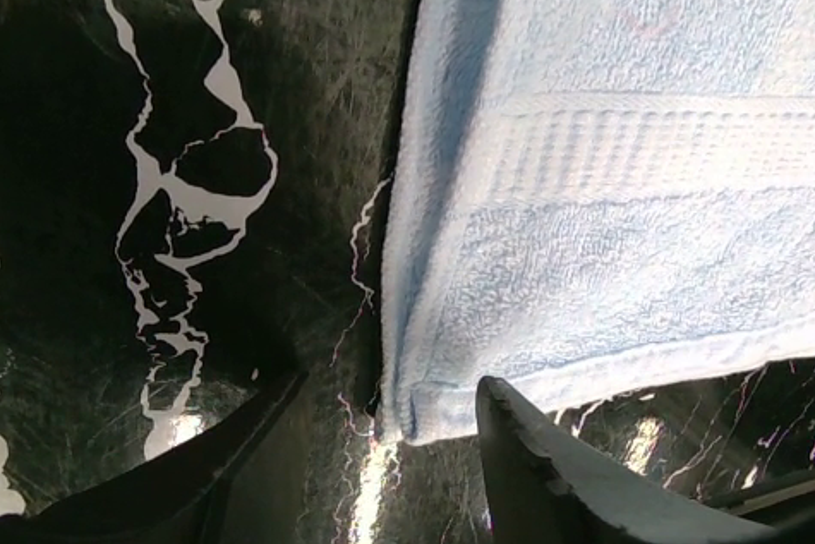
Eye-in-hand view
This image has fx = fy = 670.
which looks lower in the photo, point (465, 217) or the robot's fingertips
the robot's fingertips

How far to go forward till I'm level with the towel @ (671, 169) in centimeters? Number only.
4.8

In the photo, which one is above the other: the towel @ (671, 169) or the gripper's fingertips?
the towel @ (671, 169)

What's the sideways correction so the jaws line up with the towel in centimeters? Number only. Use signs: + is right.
6.8

